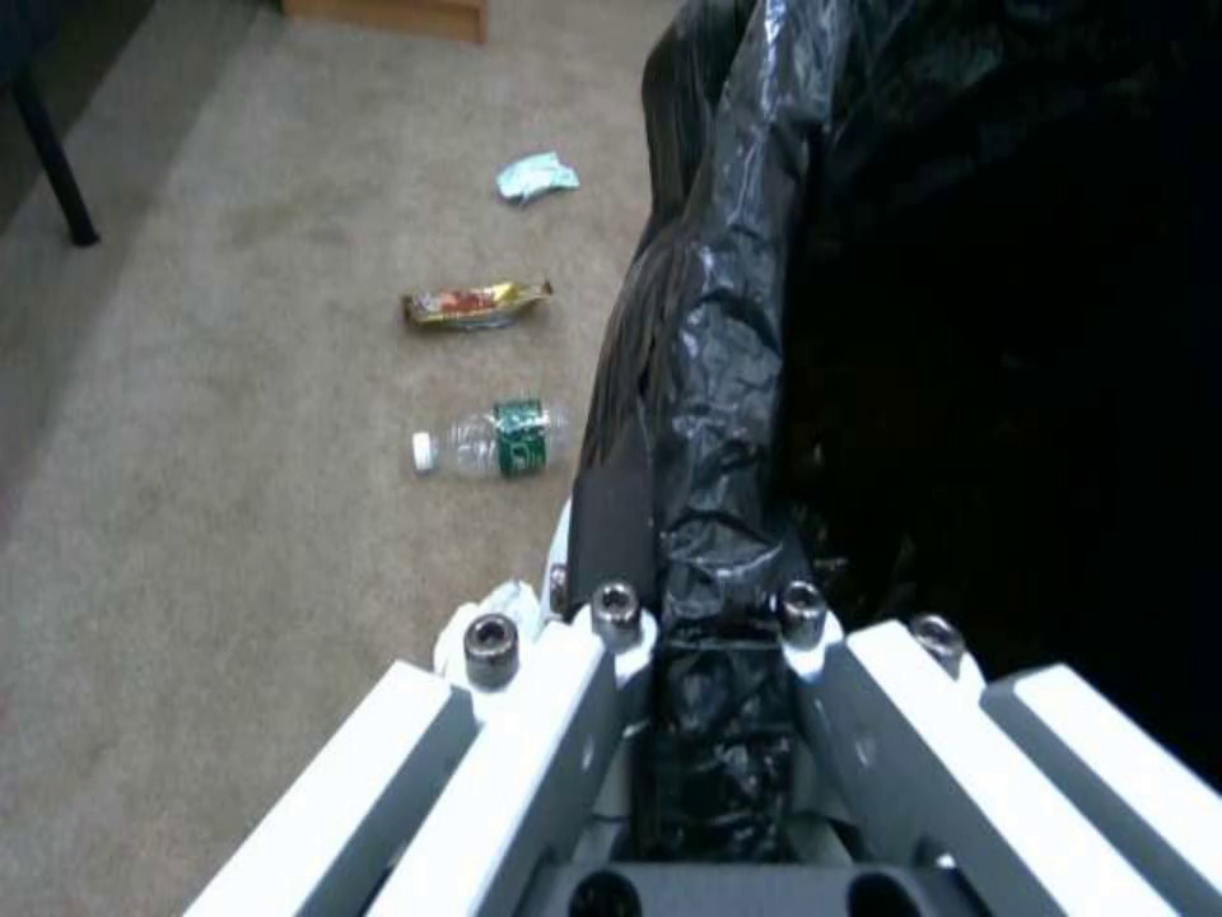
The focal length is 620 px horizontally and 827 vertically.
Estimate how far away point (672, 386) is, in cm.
11.2
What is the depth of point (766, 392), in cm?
11.1
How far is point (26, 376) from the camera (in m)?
0.664
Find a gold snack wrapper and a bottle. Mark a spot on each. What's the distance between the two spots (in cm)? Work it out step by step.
Gold snack wrapper: at (469, 307), depth ~ 82.6 cm
Bottle: at (511, 441), depth ~ 68.2 cm
Gap across the image ~ 15.8 cm
Depth gap = 82.6 - 68.2 = 14.4 cm
Distance = sqrt(gap across the image**2 + depth gap**2) = sqrt(15.8**2 + 14.4**2) = 21.4 cm
